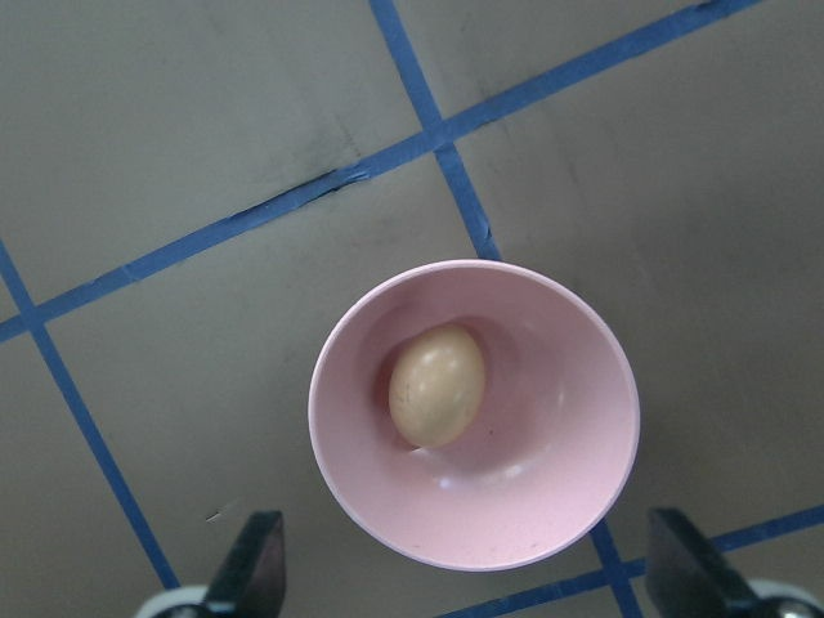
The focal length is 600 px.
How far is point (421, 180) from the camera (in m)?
0.282
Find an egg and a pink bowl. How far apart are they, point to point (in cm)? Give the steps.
Egg: at (439, 384), depth ≈ 26.3 cm
Pink bowl: at (567, 488), depth ≈ 26.3 cm
Offset in the image plane ≈ 7.3 cm
Depth offset = 26.3 - 26.3 = 0.0 cm
Straight-line distance = √(offset in the image plane² + depth offset²) = √(7.3² + 0.0²) = 7.3 cm
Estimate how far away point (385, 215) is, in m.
0.287
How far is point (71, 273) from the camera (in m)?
0.313
